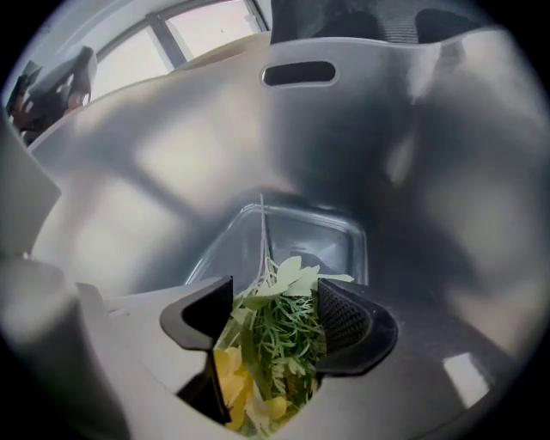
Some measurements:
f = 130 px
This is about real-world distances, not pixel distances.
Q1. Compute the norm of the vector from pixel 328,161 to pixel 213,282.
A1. I'd say 19.8 cm.

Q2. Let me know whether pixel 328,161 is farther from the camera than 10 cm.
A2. yes

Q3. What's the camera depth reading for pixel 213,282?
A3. About 6.7 cm from the camera.

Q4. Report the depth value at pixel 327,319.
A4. 6.8 cm or so.

